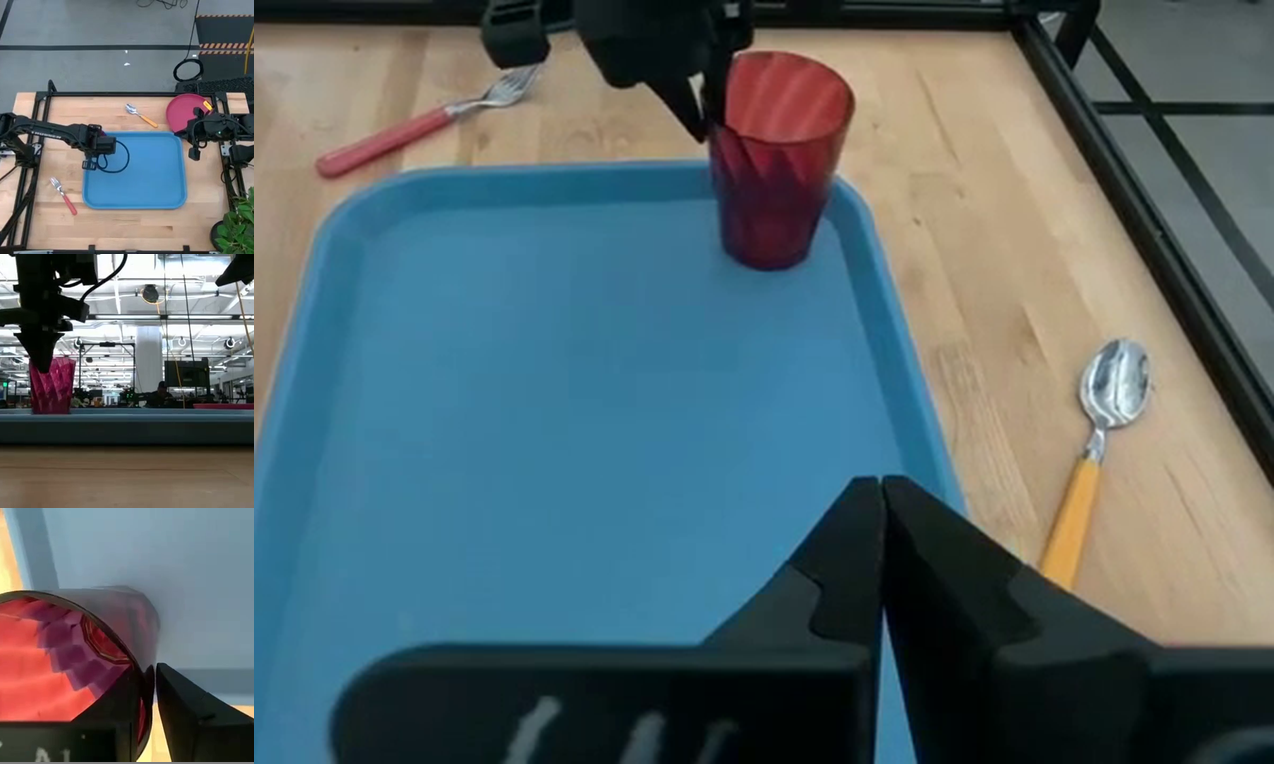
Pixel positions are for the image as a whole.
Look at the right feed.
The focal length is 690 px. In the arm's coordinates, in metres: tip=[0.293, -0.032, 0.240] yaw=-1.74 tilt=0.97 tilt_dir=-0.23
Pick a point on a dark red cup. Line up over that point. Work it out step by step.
Dark red cup: at (776, 157)
Going straight down, the gripper lands at: (784, 736)
Gap right in the picture ≈ -0.017 m
Gap up in the picture ≈ 0.263 m
Picture right, in the arm's axes = (cos(yaw), sin(yaw)) = (cos(-1.74), sin(-1.74)) = (-0.168, -0.986)
Picture up, in the arm's axes = (-sin(yaw), cos(yaw)) = (0.986, -0.168)
Move = gap right · picture right + gap up · picture up = -0.017 · (-0.168, -0.986) + 0.263 · (0.986, -0.168) = (0.262, -0.027) m
New position = tip + move = (0.293, -0.032) + (0.262, -0.027) = (0.555, -0.059) m
Distance to move = √(0.262² + (-0.027)²) = 0.263 m
Lined up before the move (within 0.02 m)? 0.263 ≥ 0.02, so no
